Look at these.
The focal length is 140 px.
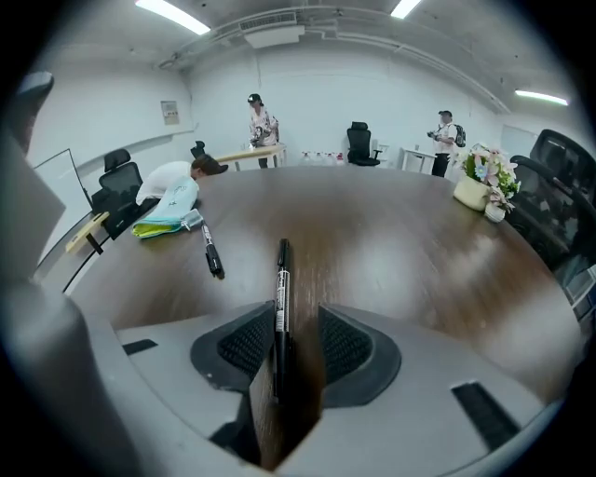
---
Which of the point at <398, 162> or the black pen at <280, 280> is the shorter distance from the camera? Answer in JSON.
{"value": "black pen at <280, 280>"}
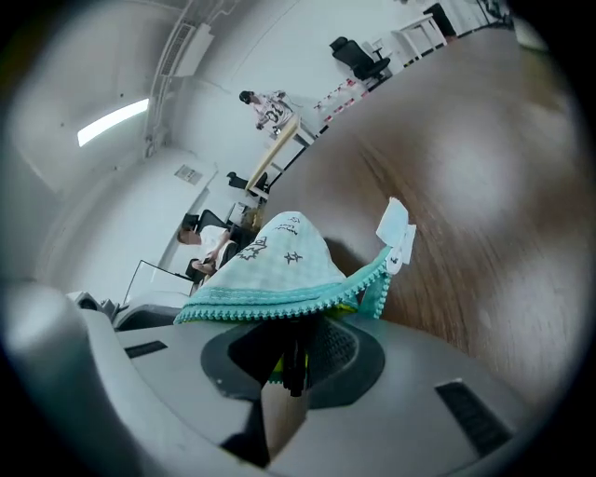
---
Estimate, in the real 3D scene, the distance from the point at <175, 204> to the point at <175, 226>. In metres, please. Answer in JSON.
{"value_m": 0.51}
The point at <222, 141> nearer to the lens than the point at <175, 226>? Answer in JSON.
{"value": false}
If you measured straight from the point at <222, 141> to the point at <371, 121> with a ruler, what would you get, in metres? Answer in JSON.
{"value_m": 3.72}
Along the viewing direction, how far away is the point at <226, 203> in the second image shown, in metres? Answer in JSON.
{"value_m": 3.19}
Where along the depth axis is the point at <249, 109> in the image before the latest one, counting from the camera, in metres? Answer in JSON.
{"value_m": 2.33}
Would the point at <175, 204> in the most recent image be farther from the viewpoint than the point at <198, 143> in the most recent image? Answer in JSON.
{"value": false}
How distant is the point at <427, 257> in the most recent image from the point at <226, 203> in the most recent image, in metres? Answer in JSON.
{"value_m": 3.69}
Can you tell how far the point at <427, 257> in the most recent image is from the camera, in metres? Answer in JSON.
{"value_m": 0.11}
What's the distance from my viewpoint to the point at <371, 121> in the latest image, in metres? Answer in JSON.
{"value_m": 0.26}
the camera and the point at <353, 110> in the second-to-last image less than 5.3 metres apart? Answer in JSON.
{"value": true}
